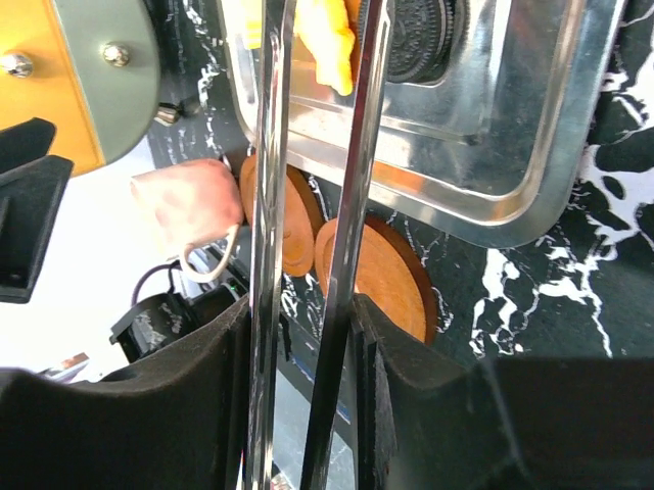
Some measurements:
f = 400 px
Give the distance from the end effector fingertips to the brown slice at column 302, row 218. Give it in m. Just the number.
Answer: 0.163
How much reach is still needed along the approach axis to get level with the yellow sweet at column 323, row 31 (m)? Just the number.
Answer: 0.132
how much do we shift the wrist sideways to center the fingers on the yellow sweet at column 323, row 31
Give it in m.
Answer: right: 0.008
